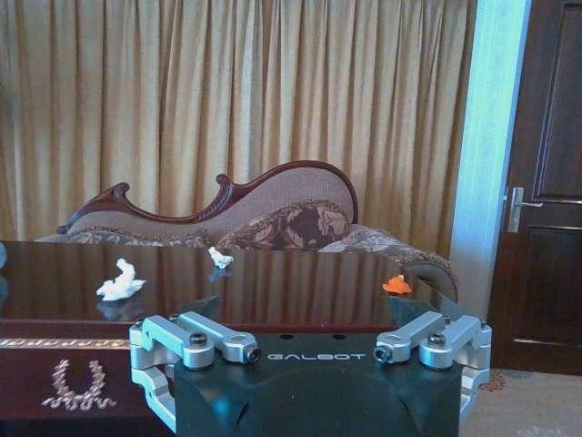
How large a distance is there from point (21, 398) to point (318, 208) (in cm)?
152.6

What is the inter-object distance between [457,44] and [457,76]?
0.244 m

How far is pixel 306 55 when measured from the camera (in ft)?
8.419

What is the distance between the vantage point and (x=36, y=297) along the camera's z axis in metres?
0.541

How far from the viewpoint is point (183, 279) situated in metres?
0.657

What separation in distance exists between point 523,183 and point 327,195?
102.4 centimetres

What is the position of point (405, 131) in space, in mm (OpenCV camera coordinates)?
(900, -682, 2699)

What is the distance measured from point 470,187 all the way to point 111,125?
2432 millimetres

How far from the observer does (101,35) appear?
2.374m

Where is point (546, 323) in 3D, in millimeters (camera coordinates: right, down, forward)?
(1421, 559, 1924)

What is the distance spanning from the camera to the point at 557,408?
1.652 m

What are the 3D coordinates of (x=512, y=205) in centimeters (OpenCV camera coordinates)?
(118.7, -8.4, 185.7)

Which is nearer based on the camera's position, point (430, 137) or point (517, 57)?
point (517, 57)

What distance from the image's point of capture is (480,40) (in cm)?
218.1

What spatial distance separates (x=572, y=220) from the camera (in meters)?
1.832

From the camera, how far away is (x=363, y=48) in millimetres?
2591

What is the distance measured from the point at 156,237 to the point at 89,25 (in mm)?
1576

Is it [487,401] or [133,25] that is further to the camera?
[133,25]

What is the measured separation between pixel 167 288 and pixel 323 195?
1.534 meters

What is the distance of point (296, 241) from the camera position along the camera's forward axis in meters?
1.848
